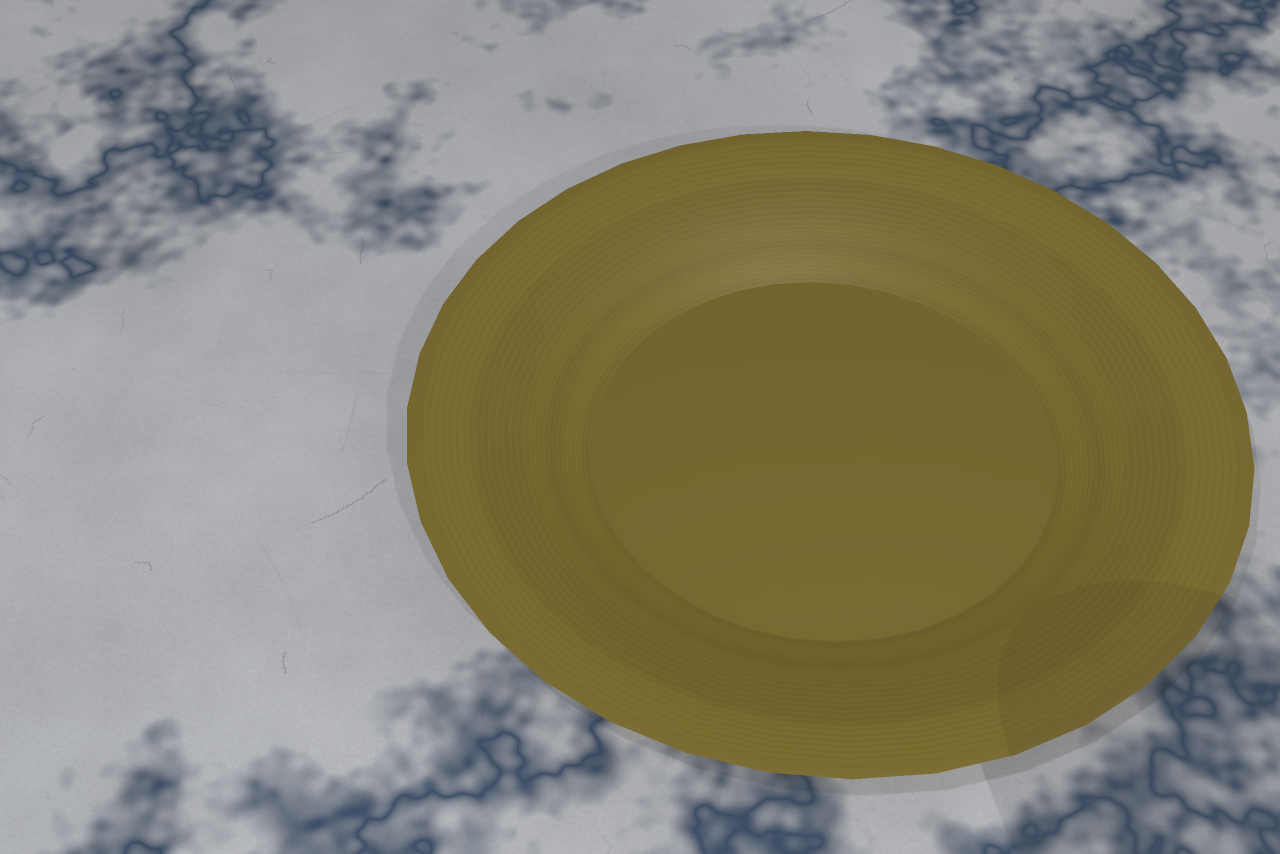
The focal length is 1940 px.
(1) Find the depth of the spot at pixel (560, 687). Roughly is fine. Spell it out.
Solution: three hundred sixty-four millimetres
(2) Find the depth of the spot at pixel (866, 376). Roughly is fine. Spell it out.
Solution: four hundred thirty-one millimetres
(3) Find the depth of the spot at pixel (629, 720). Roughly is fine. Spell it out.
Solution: three hundred fifty-nine millimetres
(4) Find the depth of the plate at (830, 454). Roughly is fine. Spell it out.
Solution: four hundred sixteen millimetres
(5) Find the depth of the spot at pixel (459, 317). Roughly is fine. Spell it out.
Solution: four hundred twenty-six millimetres
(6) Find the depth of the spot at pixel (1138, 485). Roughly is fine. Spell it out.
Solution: four hundred two millimetres
